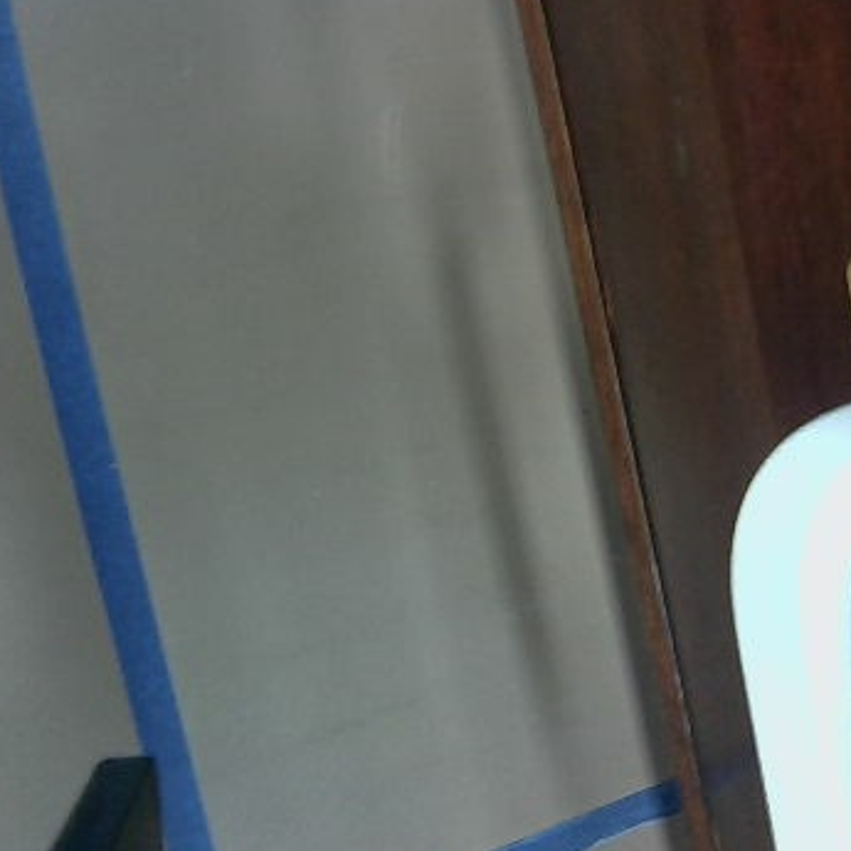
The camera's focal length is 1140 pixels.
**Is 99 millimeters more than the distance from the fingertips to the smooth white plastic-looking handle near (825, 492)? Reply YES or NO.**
YES

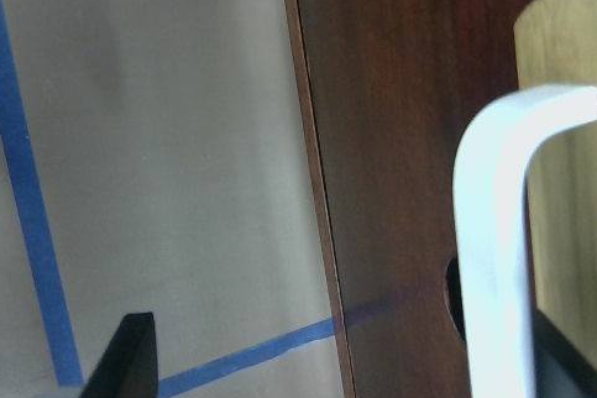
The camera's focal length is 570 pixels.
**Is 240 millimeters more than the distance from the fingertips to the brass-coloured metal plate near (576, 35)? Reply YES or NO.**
YES

